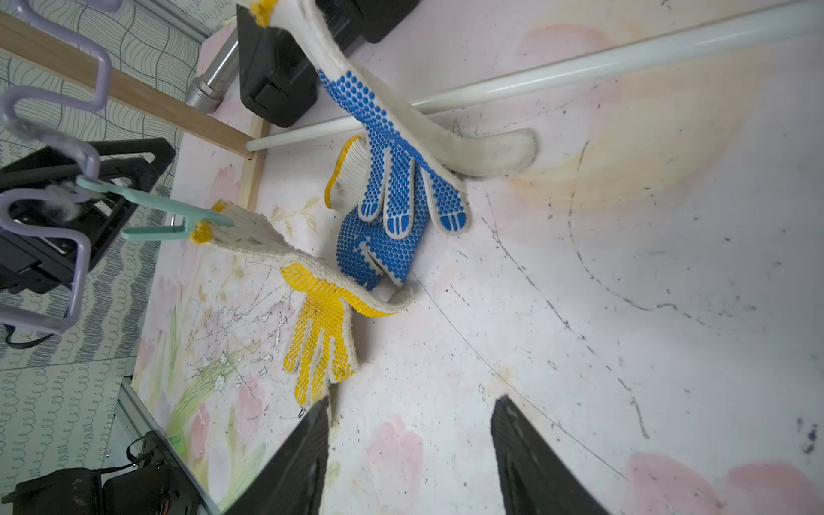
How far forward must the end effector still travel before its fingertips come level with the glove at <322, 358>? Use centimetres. 14.0
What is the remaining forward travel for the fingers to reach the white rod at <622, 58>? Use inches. 5.6
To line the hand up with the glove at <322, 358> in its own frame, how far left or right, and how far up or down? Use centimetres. left by 8.4; down by 11.9
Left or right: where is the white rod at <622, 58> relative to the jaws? right
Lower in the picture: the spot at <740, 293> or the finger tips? the finger tips
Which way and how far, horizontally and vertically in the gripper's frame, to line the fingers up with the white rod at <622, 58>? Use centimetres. right by 12.7; up by 10.8
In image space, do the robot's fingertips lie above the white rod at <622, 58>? no
